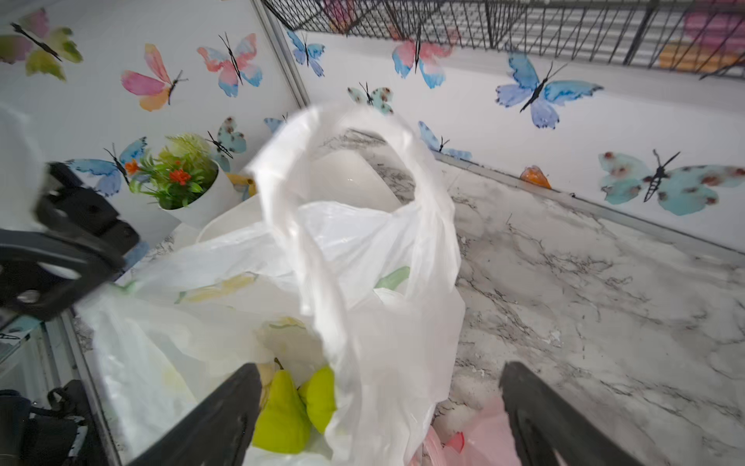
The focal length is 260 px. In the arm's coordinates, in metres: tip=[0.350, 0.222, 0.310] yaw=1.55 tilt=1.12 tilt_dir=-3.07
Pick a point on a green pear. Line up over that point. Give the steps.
Green pear: pixel (316, 390)
Where the gripper would land: (418, 425)
Error right in the picture ≈ -0.116 m
Error up in the picture ≈ 0.029 m
Picture right, in the arm's axes = (cos(yaw), sin(yaw)) = (cos(1.55), sin(1.55)) = (0.021, 1.000)
Picture up, in the arm's axes = (-sin(yaw), cos(yaw)) = (-1.000, 0.021)
Move = error right × picture right + error up × picture up = -0.116 × (0.021, 1.000) + 0.029 × (-1.000, 0.021) = (-0.031, -0.115) m
New position = tip + move = (0.350, 0.222) + (-0.031, -0.115) = (0.319, 0.107) m
Distance to move = √((-0.031)² + (-0.115)²) = 0.119 m
Lined up before moving (within 0.02 m)? 0.119 ≥ 0.02, so no
